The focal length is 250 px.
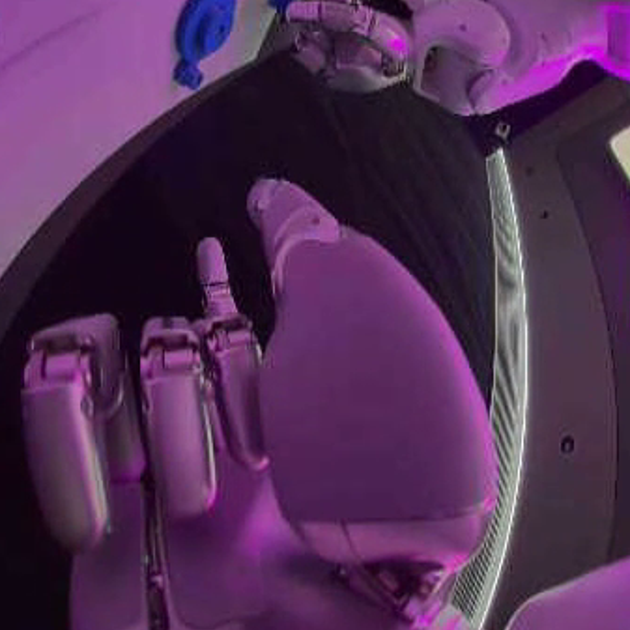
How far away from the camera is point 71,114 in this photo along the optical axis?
3.27 inches

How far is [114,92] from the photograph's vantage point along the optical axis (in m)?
0.11

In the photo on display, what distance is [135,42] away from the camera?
92 mm

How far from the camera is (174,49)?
0.13 m

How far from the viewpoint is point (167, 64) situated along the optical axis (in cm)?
13.4

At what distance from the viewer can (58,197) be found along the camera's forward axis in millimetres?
111
